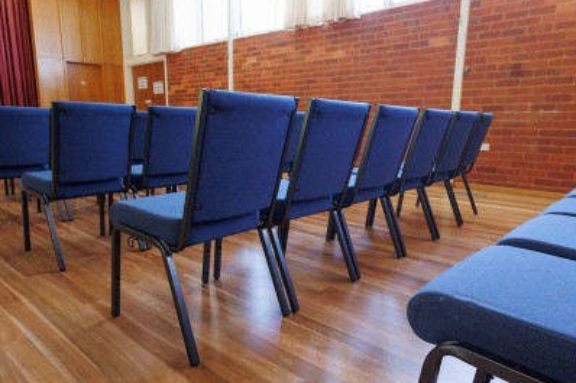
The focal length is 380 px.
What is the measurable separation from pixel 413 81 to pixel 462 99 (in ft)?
1.95

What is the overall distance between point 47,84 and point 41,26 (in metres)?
1.08

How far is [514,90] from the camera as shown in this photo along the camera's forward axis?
3.82 m

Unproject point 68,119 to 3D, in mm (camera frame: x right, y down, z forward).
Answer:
(-979, -320, 1706)

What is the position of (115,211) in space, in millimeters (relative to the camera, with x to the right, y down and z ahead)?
(-607, 73, 1334)

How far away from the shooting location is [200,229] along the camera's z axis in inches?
46.9

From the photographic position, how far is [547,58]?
3.64 meters

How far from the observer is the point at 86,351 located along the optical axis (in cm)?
119

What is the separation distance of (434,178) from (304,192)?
4.39 ft

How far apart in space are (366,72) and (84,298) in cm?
422

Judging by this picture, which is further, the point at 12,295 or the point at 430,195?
the point at 430,195

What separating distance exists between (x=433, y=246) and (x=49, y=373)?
2.00 metres

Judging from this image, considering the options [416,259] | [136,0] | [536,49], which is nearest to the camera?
[416,259]

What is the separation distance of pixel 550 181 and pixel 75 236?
4.09 metres

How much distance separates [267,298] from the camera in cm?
161

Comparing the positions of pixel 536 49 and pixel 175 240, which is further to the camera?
pixel 536 49

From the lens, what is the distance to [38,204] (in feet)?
10.6

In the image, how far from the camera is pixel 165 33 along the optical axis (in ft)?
24.5

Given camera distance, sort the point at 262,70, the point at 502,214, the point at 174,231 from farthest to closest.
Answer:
1. the point at 262,70
2. the point at 502,214
3. the point at 174,231

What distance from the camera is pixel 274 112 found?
1.21m

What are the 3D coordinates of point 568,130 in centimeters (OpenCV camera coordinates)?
(258, -56, 358)

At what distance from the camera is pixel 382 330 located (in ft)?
4.52
